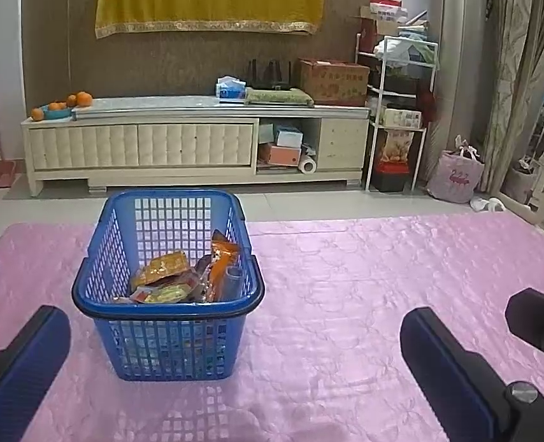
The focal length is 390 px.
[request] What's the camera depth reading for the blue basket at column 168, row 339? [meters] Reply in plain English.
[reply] Somewhere near 0.34 meters.
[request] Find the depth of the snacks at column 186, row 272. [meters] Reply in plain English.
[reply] 0.51 meters or so.
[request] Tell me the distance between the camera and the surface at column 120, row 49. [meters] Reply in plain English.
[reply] About 1.77 meters.
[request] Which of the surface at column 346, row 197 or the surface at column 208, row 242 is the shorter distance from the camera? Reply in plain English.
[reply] Pretty sure it's the surface at column 208, row 242.
